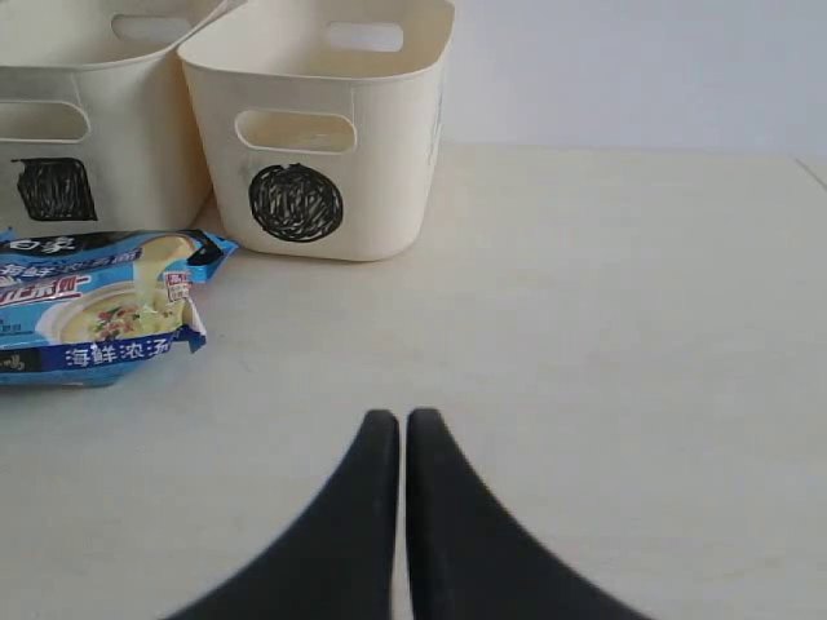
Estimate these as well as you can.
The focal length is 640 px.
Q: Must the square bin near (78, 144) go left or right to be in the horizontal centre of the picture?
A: Right
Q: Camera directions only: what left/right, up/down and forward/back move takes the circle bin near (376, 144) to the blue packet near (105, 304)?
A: Left by 144 mm, then down by 101 mm, then back by 63 mm
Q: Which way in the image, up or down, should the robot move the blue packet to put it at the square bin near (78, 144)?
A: Up
